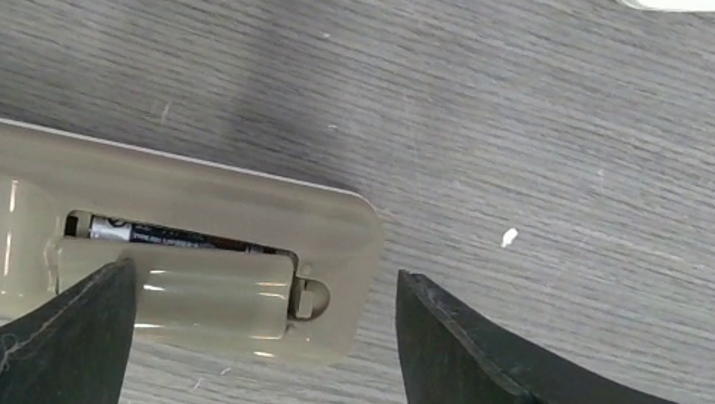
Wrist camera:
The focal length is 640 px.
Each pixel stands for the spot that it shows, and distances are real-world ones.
<question>how far away is the point at 367,268 from the point at 424,339
A rough figure will do.</question>
<answer>0.04 m</answer>
<question>From the camera, how far is the point at 612,221? A rough figure will do.</question>
<answer>0.19 m</answer>
<question>Is the point at 222,357 farther from the camera than the point at 467,367, or is it the other way around?</question>
<answer>the point at 222,357</answer>
<question>Which one is less deep in the scene, the point at 523,293 or the point at 367,268?</question>
<answer>the point at 367,268</answer>
<question>Is the point at 424,339 nearer the camera than the point at 696,230, or is it the reverse?</question>
<answer>the point at 424,339</answer>
